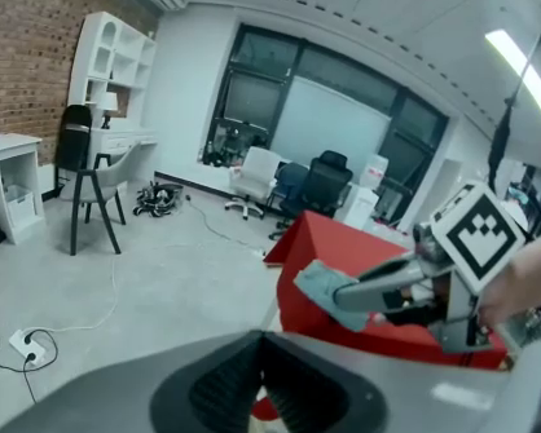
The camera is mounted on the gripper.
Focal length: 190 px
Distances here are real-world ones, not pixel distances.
Prompt: Now find how far the spot at (185, 73) is from the spot at (298, 129).
Response: 5.8 feet

Prompt: How far off is the spot at (387, 155) from the spot at (171, 242)?
Response: 10.9 feet

Prompt: From the spot at (170, 62), how far is the spot at (218, 93)?
Response: 2.7 feet

Prompt: Find the depth of the spot at (185, 73).
Response: 7.2 feet

Prompt: Given the spot at (218, 93) and the spot at (171, 242), return the one farther from the camera.
Response: the spot at (218, 93)

Prompt: From the camera's point of view, which is nearer: the spot at (328, 164) or the spot at (298, 129)?
Response: the spot at (328, 164)

